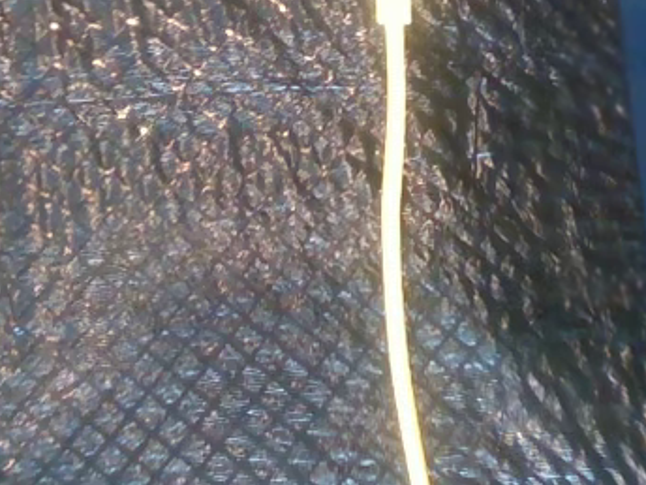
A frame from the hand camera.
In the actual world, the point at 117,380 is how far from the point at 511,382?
about 12.3 centimeters
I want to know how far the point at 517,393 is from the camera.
about 36.2 centimeters
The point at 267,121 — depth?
about 37.3 centimeters
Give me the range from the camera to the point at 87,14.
about 37.4 centimeters
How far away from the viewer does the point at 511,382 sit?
about 36.3 centimeters
